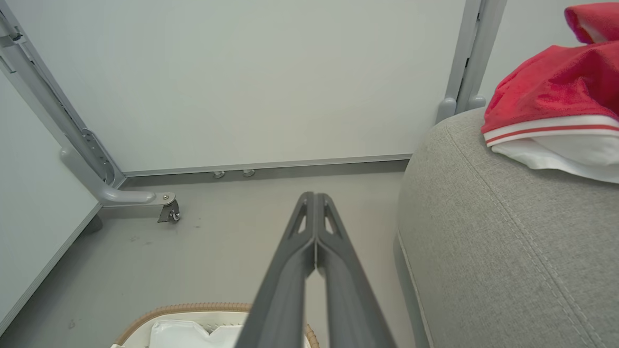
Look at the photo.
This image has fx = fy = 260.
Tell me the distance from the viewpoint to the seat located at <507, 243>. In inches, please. About 9.0 inches
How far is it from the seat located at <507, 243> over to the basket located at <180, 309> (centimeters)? About 42.4 centimeters
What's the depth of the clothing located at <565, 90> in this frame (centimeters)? About 21.6 centimeters
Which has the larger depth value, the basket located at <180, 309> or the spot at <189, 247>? The spot at <189, 247>
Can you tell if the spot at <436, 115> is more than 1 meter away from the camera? No
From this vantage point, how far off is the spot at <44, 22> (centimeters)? About 52.7 centimeters
